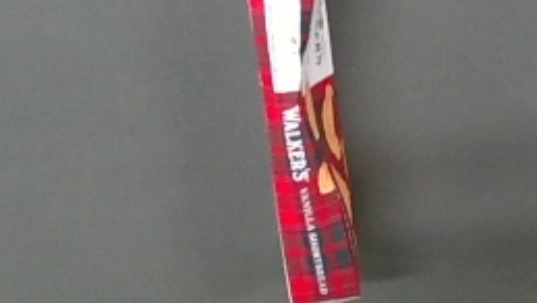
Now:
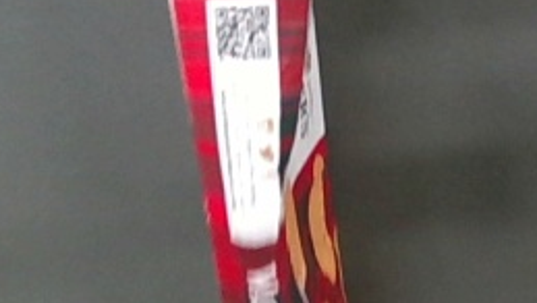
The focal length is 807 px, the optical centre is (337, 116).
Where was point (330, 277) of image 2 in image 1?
[337, 157]
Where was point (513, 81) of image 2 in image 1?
[453, 38]
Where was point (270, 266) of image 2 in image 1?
[296, 108]
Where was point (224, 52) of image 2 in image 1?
out of view
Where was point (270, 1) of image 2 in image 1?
out of view
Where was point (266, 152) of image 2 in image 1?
[293, 39]
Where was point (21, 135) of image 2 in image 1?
[141, 79]
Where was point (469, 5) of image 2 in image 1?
out of view
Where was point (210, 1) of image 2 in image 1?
out of view
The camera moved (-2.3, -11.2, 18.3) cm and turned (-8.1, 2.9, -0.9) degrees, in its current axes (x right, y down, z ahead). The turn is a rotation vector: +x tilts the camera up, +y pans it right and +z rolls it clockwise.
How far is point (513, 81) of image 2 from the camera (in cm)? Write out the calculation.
Match in image 1: (453, 38)
Lens distortion: small
Without the rotation = (453, 38) rotated by (8.1, -2.9, 0.9) degrees = (416, -77)
Parallax in y = -77 − 81 = -158 px
Pixels from centre = -77 − 116 = -193 px
Depth = (focal length × move down − pixels from centre × move ahead) / parallax = (807 × (-11.2) − (-193) × 18.3) / (-158) = (-9038.4 − (-3531.9)) / (-158) = -5506.5 / (-158) = 34.9 cm
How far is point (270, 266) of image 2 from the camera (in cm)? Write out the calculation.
Match in image 1: (296, 108)
Lens distortion: small
Without the rotation = (296, 108) rotated by (8.1, -2.9, 0.9) degrees = (255, -8)
Parallax in y = -8 − 266 = -274 px
Pixels from centre = -8 − 116 = -124 px
Depth = (focal length × move down − pixels from centre × move ahead) / parallax = (807 × (-11.2) − (-124) × 18.3) / (-274) = (-9038.4 − (-2269.2)) / (-274) = -6769.2 / (-274) = 24.7 cm
